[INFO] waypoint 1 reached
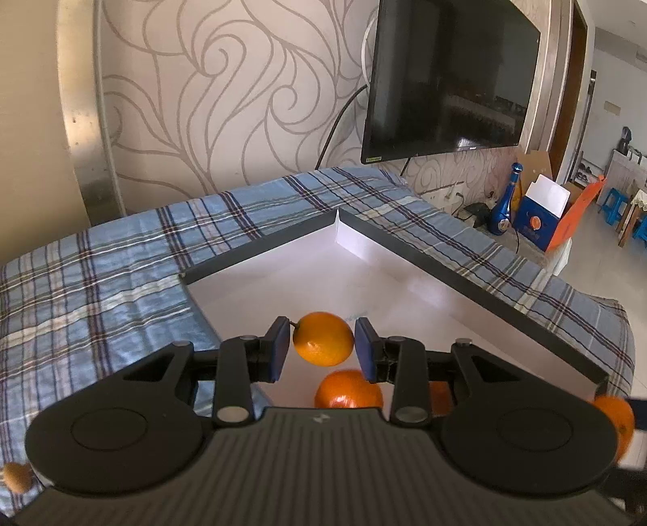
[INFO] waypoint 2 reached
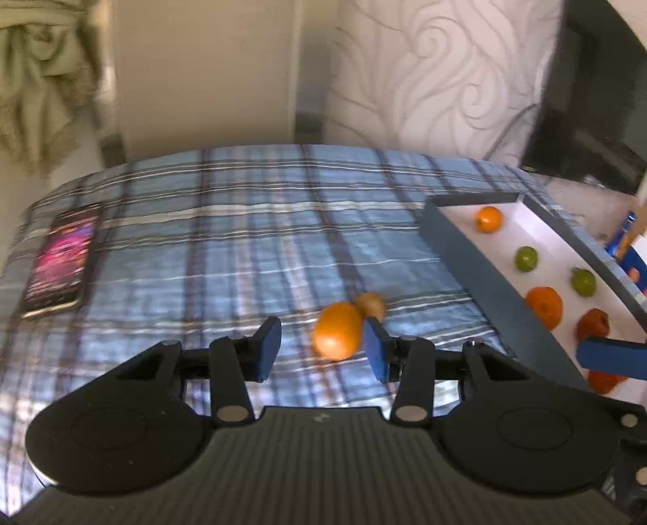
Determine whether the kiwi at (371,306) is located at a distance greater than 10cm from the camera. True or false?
True.
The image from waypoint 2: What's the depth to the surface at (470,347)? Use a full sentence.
Relative to the camera, the surface at (470,347) sits at a depth of 9.1cm.
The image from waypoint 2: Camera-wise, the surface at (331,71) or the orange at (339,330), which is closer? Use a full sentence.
Of the surface at (331,71) and the orange at (339,330), the lower depth value goes to the orange at (339,330).
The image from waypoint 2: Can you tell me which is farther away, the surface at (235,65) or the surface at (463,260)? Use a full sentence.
Of the surface at (235,65) and the surface at (463,260), the one sitting further away is the surface at (235,65).
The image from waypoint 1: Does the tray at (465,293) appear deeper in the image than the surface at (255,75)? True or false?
False.
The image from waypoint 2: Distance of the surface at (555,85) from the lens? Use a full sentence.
The surface at (555,85) is at a depth of 41.5cm.
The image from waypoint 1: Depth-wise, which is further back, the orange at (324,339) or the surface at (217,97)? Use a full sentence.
Ranking the orange at (324,339) and the surface at (217,97) by depth, the farther comes out as the surface at (217,97).
